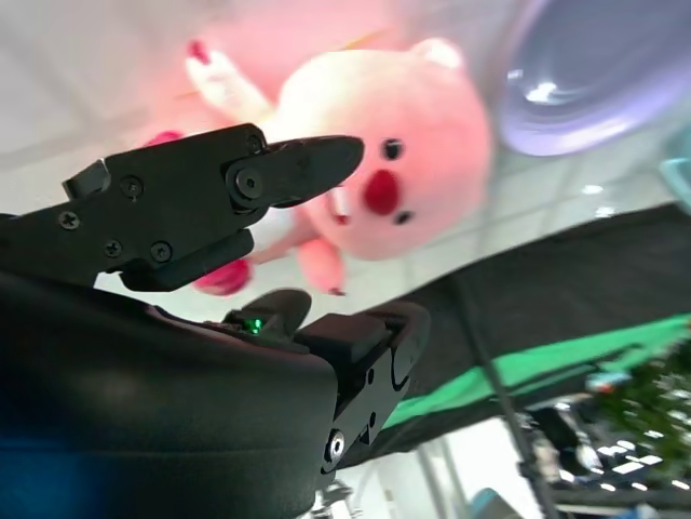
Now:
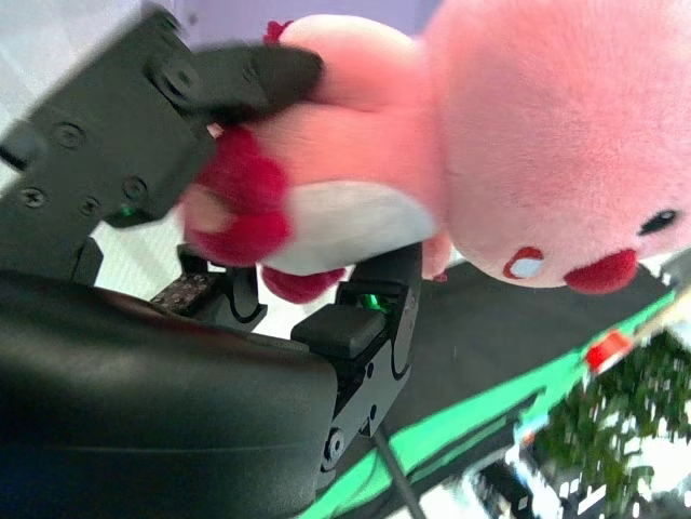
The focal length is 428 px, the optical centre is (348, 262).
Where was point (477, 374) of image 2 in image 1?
[581, 319]
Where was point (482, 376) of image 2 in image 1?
[585, 322]
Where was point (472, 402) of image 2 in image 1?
[571, 343]
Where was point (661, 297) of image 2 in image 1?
out of view
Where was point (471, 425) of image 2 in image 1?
[561, 363]
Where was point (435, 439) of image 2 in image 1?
[527, 369]
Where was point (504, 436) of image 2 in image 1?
[579, 382]
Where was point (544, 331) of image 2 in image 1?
[655, 291]
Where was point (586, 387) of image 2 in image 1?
[660, 357]
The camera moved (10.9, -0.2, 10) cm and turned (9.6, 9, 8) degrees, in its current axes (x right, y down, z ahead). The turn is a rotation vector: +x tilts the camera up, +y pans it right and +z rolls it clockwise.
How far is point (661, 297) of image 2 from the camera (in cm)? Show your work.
Match in image 1: out of view, so can't triangulate
Estimated depth ≈ 81.4 cm
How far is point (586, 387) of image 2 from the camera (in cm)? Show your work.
Match in image 1: (660, 357)
Lens distortion: small
Corrected for the turn = (660, 357) rotated by (-9.6, -9, -8) degrees = (591, 384)
Parallax in x = 591 − 586 = 5 px, too small to triangulate
Estimated depth ≈ 355.0 cm
